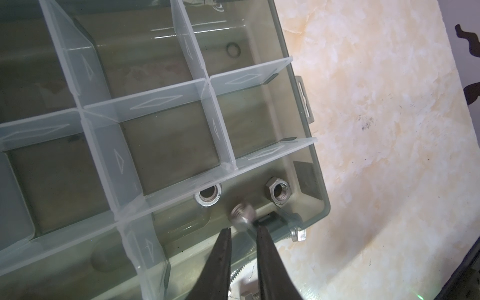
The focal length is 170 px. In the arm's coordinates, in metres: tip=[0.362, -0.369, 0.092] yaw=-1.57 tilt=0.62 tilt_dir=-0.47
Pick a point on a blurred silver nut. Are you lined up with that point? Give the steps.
Blurred silver nut: at (242, 213)
Where the gripper would land if lowered straight down: (218, 206)
Gap right in the picture: about 0.023 m
Gap up in the picture: about -0.007 m
Picture right, in the arm's axes = (cos(yaw), sin(yaw)) = (cos(-1.57), sin(-1.57)) = (0.001, -1.000)
Picture up, in the arm's axes = (-sin(yaw), cos(yaw)) = (1.000, 0.001)
Move = gap right * picture right + gap up * picture up = 0.023 * (0.001, -1.000) + (-0.007) * (1.000, 0.001) = (-0.007, -0.023) m
New position = tip + move = (0.362, -0.369) + (-0.007, -0.023) = (0.355, -0.392) m
Distance to move = sqrt((-0.007)^2 + (-0.023)^2) = 0.024 m
Lined up (within 0.02 m)? 0.024 >= 0.02, so no
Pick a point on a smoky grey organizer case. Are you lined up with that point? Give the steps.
Smoky grey organizer case: at (315, 168)
Where the gripper would land if lowered straight down: (218, 206)
Gap right in the picture: about 0.080 m
Gap up in the picture: about 0.035 m
Picture right, in the arm's axes = (cos(yaw), sin(yaw)) = (cos(-1.57), sin(-1.57)) = (0.001, -1.000)
Picture up, in the arm's axes = (-sin(yaw), cos(yaw)) = (1.000, 0.001)
Move = gap right * picture right + gap up * picture up = 0.080 * (0.001, -1.000) + 0.035 * (1.000, 0.001) = (0.035, -0.080) m
New position = tip + move = (0.362, -0.369) + (0.035, -0.080) = (0.397, -0.449) m
Distance to move = sqrt(0.035^2 + (-0.080)^2) = 0.087 m
Lined up (within 0.02 m)? 0.087 >= 0.02, so no
